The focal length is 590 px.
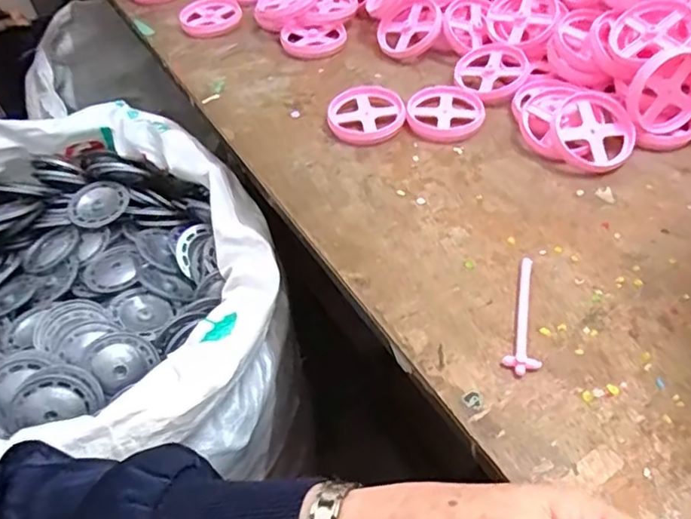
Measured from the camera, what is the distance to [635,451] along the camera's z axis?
0.989 feet

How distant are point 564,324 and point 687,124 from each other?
0.737 ft

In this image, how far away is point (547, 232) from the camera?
0.408 meters

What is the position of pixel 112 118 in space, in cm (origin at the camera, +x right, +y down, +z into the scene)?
(-22.9, -13.9, 60.1)

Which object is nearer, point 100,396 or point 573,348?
point 573,348

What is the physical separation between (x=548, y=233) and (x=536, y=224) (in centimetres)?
1.2

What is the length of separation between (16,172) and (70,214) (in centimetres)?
6.9

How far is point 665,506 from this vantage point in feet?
0.927

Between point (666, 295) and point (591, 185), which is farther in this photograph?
point (591, 185)

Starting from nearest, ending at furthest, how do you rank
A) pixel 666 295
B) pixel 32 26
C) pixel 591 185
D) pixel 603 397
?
pixel 603 397 → pixel 666 295 → pixel 591 185 → pixel 32 26

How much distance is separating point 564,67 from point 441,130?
12.4 centimetres

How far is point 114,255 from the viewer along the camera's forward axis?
56.6 cm

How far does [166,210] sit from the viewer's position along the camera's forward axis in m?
0.591

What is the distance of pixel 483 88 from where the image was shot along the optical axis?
51.3cm

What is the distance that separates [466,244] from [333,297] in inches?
25.29

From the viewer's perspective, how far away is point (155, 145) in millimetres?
593

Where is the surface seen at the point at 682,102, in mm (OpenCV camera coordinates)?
(264, -123, 451)

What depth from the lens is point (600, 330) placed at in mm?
352

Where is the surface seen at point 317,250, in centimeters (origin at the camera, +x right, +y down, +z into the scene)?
(-1.9, -0.7, 41.5)

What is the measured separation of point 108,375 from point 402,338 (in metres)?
0.230

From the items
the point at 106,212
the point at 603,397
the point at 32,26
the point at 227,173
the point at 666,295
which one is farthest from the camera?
the point at 32,26

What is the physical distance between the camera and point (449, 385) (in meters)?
0.336
